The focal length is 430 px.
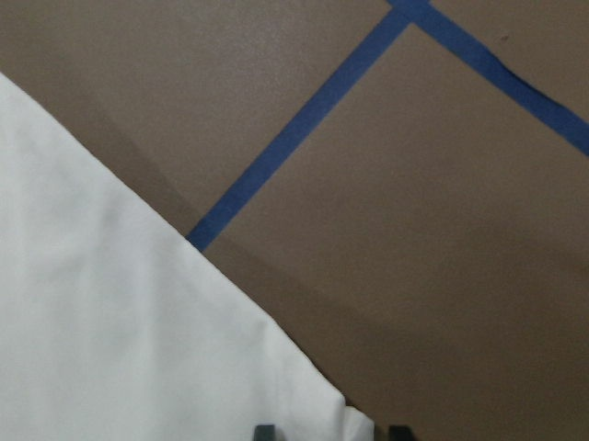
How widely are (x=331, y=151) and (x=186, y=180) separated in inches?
2.50

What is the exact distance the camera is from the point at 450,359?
158 millimetres

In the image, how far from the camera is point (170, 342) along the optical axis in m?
0.18

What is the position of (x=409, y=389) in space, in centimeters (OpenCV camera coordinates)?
(4.2, 6.4, 15.9)

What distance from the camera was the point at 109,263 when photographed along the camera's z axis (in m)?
0.18

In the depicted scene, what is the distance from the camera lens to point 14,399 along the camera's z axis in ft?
0.61

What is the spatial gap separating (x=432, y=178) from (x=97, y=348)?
156mm

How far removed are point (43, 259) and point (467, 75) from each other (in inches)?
7.72

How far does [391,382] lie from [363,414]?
0.02m

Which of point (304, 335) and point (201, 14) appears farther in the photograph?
point (201, 14)

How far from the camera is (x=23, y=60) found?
0.667 feet

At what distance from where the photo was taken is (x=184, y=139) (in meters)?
0.18

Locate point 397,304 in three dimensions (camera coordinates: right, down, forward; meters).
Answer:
(0.039, 0.033, 0.164)

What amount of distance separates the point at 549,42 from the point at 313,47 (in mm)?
92

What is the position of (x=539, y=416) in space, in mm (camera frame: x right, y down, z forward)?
(87, 71, 151)

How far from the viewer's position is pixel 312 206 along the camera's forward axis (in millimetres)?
173

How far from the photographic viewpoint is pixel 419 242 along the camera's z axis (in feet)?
0.54

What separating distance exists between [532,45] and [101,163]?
0.18 meters

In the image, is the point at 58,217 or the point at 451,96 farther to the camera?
the point at 58,217

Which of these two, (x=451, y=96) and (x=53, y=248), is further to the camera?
(x=53, y=248)

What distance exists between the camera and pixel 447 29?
0.17m
